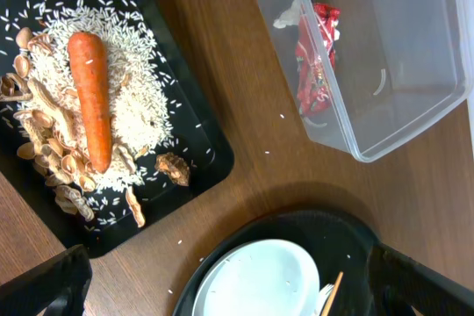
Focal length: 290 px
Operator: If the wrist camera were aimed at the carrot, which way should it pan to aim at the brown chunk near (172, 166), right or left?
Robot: Right.
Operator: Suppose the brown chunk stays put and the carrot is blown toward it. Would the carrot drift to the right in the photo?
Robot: Yes.
